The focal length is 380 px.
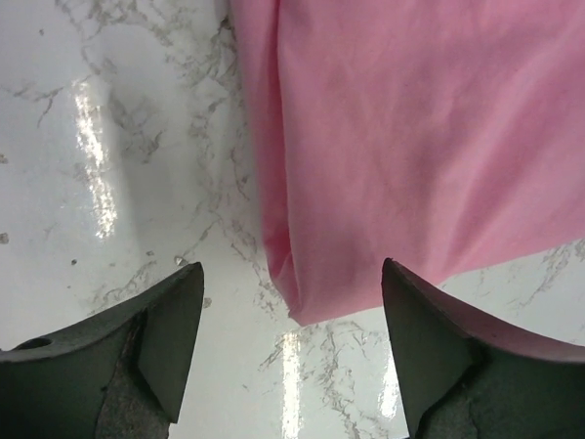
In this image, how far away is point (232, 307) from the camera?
0.193m

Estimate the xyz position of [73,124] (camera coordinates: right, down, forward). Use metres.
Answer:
(-0.083, -0.036, 0.145)

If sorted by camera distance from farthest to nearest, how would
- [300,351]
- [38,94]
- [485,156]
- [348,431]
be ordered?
1. [348,431]
2. [300,351]
3. [485,156]
4. [38,94]

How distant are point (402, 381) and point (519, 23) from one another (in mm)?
155

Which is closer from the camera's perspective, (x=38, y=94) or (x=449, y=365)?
(x=449, y=365)

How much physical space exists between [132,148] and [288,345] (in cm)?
13.0

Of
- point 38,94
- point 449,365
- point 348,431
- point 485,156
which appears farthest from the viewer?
point 348,431

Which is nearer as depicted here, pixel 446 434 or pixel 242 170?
pixel 446 434

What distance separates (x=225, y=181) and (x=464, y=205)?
0.374 ft

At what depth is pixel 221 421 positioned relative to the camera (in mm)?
218

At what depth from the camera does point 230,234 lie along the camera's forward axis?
179 millimetres

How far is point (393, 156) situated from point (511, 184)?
0.074 meters

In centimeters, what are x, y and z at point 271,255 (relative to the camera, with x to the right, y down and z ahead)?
(-0.9, 1.7, 17.5)

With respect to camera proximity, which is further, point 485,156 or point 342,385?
point 342,385

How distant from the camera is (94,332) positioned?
0.080 metres

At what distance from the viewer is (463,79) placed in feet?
0.533

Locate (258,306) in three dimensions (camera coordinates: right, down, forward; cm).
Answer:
(-1.8, 4.5, 19.7)

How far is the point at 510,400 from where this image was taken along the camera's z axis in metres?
0.060

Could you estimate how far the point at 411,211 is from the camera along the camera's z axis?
17.4 centimetres

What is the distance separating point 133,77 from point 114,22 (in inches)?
0.74

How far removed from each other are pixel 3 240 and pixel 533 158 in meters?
0.246

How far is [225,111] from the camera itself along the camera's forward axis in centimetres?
15.9

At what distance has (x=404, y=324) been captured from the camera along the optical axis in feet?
0.388
